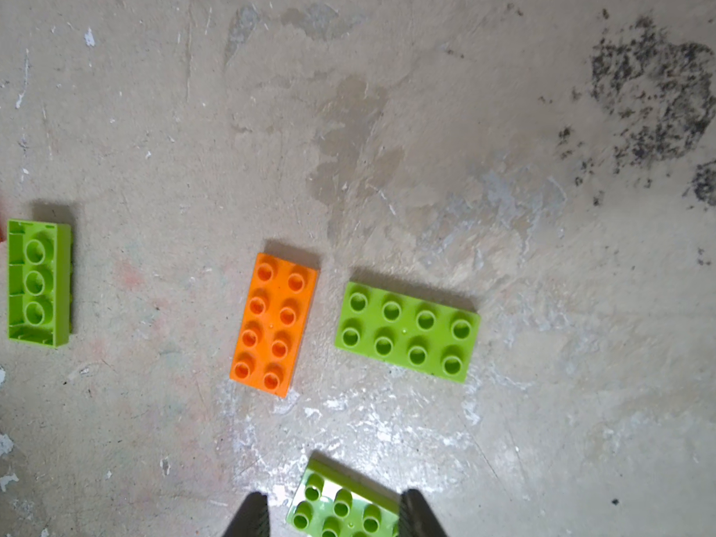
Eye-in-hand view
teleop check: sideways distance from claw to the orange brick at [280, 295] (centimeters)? Something like 2.6 centimeters to the left.
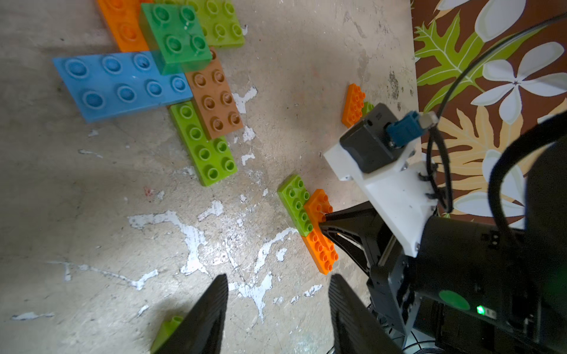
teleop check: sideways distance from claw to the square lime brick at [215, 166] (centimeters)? Something like 5.5 centimeters to the left.
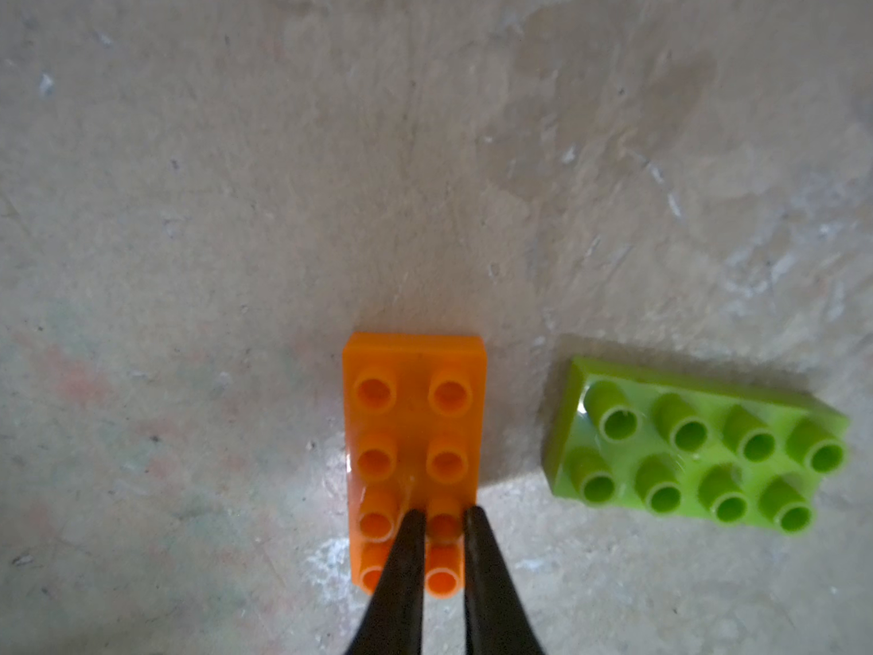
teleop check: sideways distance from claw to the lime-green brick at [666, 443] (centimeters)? Something like 5.2 centimeters to the right.
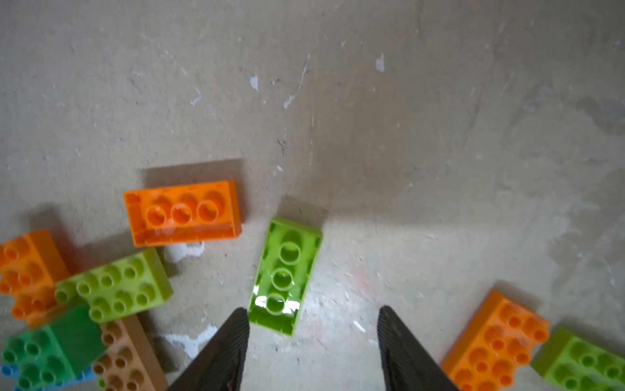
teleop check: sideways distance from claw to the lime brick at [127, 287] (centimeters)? Something like 11.1 centimeters to the left.
